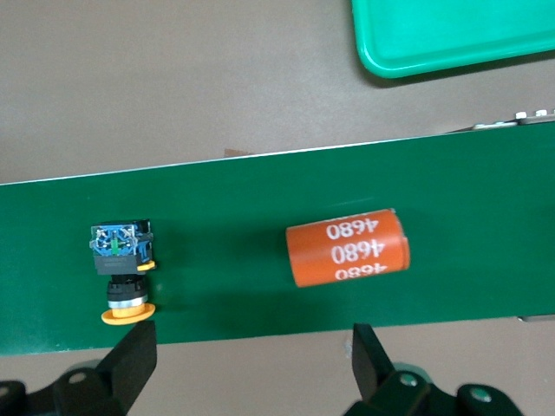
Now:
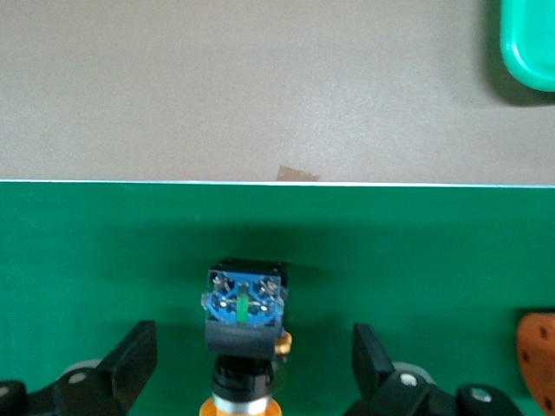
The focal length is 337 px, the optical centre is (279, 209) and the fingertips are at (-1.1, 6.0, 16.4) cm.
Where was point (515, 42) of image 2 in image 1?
[366, 47]
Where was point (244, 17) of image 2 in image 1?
[185, 44]
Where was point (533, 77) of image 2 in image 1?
[380, 70]
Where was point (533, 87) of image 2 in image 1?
[382, 76]
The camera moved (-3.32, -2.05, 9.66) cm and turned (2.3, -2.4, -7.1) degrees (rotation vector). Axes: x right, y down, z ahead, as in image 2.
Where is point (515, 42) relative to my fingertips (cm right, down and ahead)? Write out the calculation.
In image 1: (366, 47)
Lens distortion: small
Corrected for the turn = (366, 47) rotated by (-2.3, 2.4, 7.1) degrees = (398, 74)
Shift in x = 398 − 515 = -117 px
Pixels from centre = 398 − 279 = 119 px
Depth = (focal length × move right − pixels from centre × move ahead) ÷ shift = (337 × (-3.32) − 119 × 9.66) ÷ (-117) = (-1118.84 − 1149.54) ÷ (-117) = -2268.38 ÷ (-117) = 19.4 cm
Right of the camera ≈ 13.8 cm
Down from the camera ≈ -9.7 cm
From the fingertips = (right, down, depth) − fingertips = (13.8, -9.7, 19.4) − (-1.1, 6.0, 16.4) = (14.9, -15.7, 3.0) cm
If I closed now, would that point be between the fingertips? no
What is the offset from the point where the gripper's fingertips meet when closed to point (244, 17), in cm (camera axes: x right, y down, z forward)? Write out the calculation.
In image 1: (185, 44)
Lens distortion: small
Corrected for the turn = (185, 44) rotated by (-2.3, 2.4, 7.1) degrees = (221, 53)
Shift in y = 53 − 17 = 36 px
Pixels from centre = 53 − 209 = -156 px
Depth = (focal length × move down − pixels from centre × move ahead) ÷ shift = (337 × (-2.05) − (-156) × 9.66) ÷ 36 = (-690.85 − (-1506.96)) ÷ 36 = 816.11 ÷ 36 = 22.7 cm
Right of the camera = (x − centre x) × depth ÷ focal length = (244 − 279) × 22.7 ÷ 337 = -2.4 cm
Down from the camera = (y − centre y) × depth ÷ focal length = (17 − 209) × 22.7 ÷ 337 = -12.9 cm
From the fingertips = (right, down, depth) − fingertips = (-2.4, -12.9, 22.7) − (-1.1, 6.0, 16.4) = (-1.3, -18.9, 6.3) cm
If I closed now, would that point be between the fingertips? no
